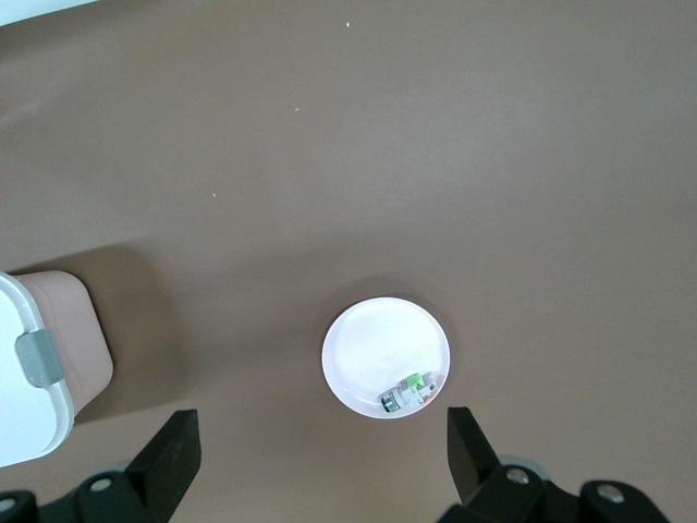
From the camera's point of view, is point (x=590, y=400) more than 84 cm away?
No
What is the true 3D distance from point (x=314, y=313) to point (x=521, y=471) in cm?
52.5
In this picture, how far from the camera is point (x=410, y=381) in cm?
61.8
